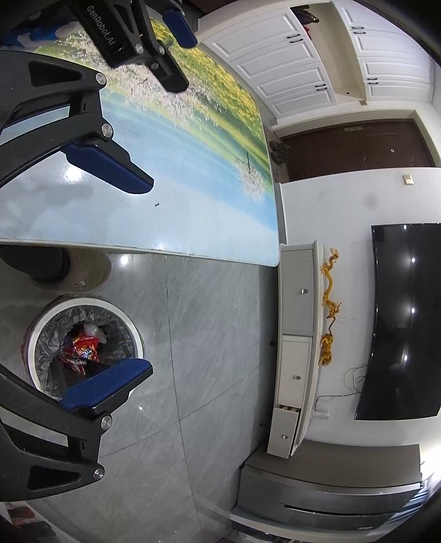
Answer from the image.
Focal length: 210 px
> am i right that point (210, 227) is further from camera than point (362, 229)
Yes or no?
no
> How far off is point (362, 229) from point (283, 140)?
approx 1.73 metres
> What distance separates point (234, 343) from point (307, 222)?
My estimate is 1.12 metres.
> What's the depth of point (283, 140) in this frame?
About 2.20 metres from the camera.
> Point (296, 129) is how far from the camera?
Somewhere near 1.98 metres.
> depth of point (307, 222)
1.54 metres, roughly.
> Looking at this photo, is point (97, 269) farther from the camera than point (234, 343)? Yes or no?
no
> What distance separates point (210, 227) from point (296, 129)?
Just about 2.66 metres.
